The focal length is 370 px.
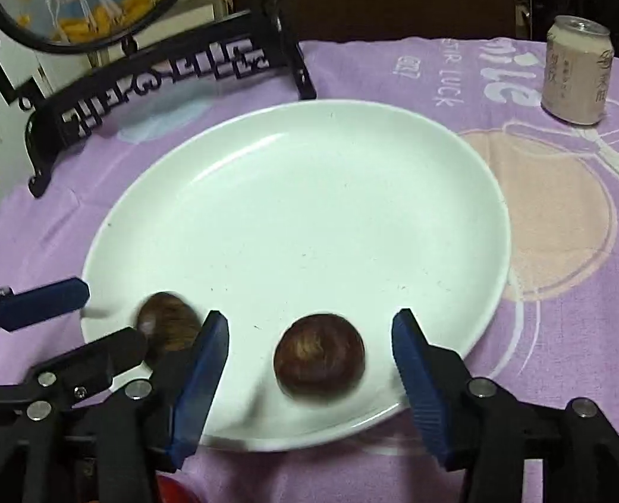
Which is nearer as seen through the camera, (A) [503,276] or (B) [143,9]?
(A) [503,276]

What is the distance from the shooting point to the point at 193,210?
0.26 m

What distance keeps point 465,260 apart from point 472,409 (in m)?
0.12

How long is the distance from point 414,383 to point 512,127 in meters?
0.26

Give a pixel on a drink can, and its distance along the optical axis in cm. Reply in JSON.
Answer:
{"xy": [577, 69], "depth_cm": 21.1}

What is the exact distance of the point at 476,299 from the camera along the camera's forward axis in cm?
14.9

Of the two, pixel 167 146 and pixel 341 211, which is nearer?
pixel 341 211

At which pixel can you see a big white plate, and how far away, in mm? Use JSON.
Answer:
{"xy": [306, 206], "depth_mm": 244}

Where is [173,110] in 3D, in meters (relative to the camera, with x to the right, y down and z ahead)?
(-0.179, -0.183, 0.432)

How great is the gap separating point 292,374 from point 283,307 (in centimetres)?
5.2

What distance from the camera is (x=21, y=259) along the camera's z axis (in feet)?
0.97

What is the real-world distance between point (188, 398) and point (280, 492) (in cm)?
9.4

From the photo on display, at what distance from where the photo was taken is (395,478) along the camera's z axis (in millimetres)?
132

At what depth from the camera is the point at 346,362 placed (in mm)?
145

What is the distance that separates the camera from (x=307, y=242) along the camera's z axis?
22.3 centimetres

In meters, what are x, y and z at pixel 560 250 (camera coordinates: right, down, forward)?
(0.146, 0.002, 0.177)

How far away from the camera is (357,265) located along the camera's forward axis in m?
0.20

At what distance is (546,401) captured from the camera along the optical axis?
0.13 meters
